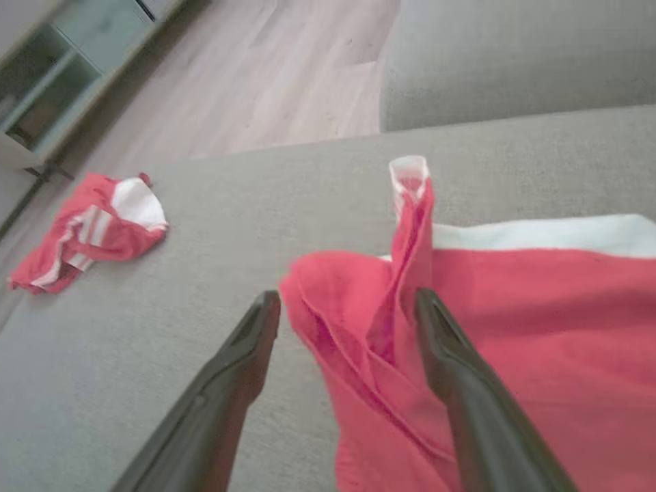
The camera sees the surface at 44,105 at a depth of 1716 mm.
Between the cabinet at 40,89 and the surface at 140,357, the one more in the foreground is the surface at 140,357.
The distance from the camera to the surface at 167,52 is 2167 mm.
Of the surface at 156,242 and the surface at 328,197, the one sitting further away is the surface at 156,242.
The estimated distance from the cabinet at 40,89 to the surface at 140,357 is 2050 mm.
